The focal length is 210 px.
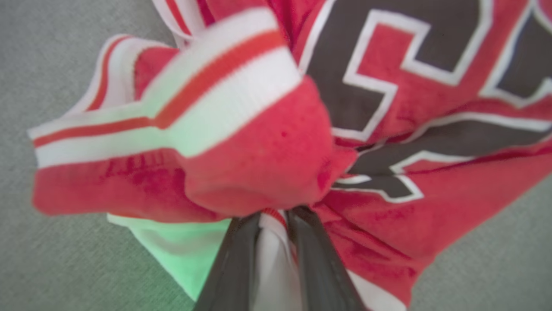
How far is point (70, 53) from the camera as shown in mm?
98

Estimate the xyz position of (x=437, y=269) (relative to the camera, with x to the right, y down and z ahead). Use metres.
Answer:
(0.084, 0.062, 0.104)

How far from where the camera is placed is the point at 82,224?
0.296 ft

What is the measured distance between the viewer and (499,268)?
0.358 ft

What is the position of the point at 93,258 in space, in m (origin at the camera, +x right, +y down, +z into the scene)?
(-0.080, 0.048, 0.090)

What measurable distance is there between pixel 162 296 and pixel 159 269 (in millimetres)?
12

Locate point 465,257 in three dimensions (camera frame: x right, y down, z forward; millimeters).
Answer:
(102, 57, 106)

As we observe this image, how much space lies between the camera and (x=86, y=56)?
9.8 centimetres

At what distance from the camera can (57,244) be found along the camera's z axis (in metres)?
0.09

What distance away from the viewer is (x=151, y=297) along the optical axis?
8.9cm

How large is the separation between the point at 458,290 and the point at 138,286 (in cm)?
16.0

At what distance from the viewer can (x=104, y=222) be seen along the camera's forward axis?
9.1cm

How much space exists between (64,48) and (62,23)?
15 mm

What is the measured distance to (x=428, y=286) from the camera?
10.4 centimetres

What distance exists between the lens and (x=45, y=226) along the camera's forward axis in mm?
90

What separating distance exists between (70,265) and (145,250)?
0.118ft
